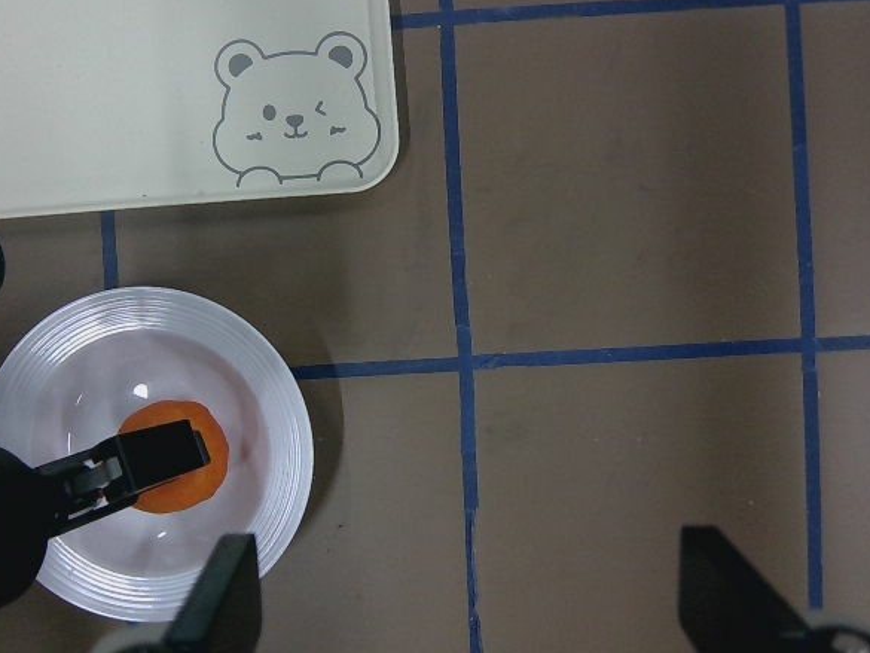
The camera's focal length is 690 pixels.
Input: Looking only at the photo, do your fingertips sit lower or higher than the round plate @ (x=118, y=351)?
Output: lower
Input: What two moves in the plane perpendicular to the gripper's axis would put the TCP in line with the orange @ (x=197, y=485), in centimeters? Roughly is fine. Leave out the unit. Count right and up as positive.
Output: -15, -9
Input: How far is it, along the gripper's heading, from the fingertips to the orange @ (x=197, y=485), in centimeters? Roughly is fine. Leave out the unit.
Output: 26
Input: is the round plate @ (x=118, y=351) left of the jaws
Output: yep
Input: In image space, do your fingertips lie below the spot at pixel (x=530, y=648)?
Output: nope
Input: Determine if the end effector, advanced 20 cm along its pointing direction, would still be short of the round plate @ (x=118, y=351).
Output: yep
